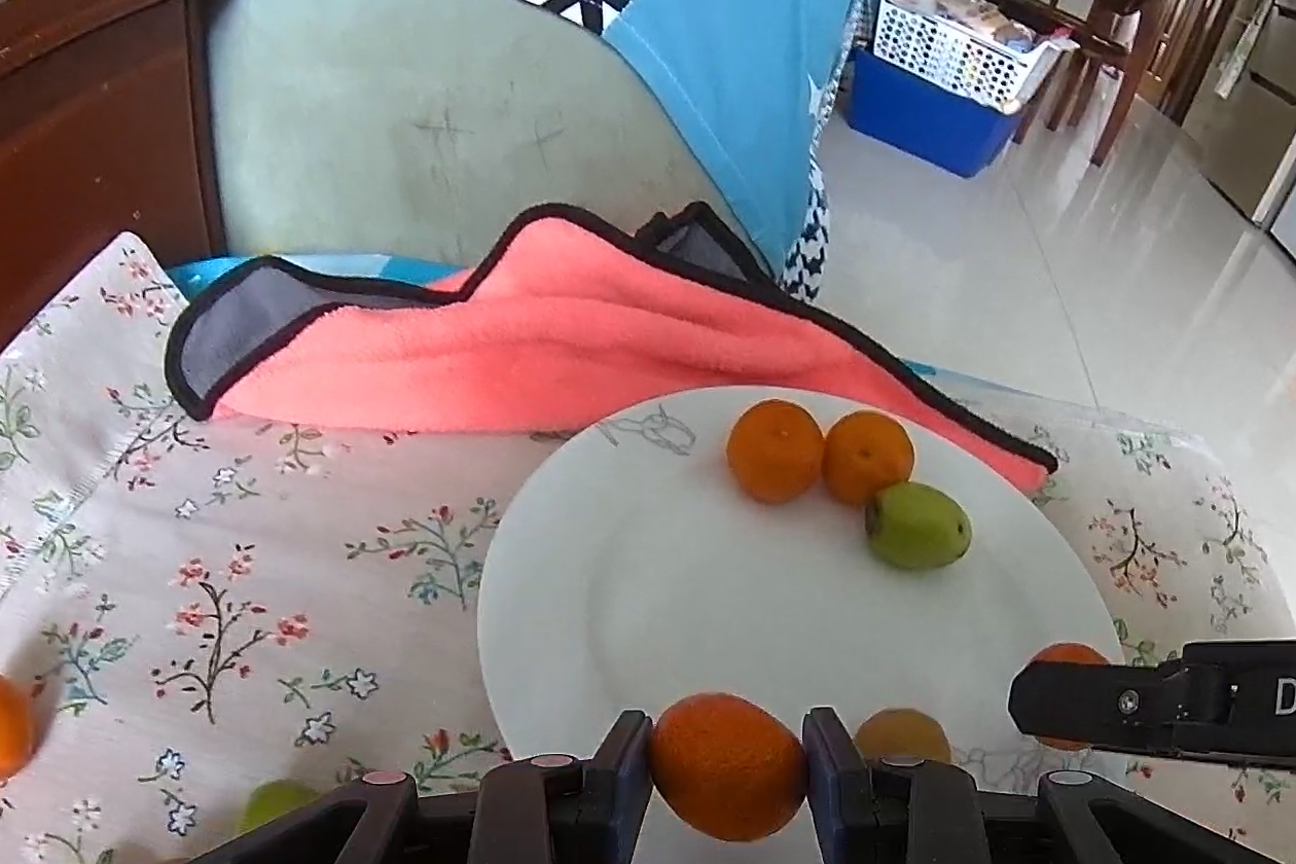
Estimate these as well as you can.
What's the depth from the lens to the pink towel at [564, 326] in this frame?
around 26.9 cm
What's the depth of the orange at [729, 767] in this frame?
around 13.0 cm
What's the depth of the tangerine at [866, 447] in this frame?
around 25.8 cm
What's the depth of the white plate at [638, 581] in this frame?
around 23.1 cm
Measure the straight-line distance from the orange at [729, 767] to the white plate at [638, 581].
around 10.8 cm
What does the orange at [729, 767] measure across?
around 3.0 cm
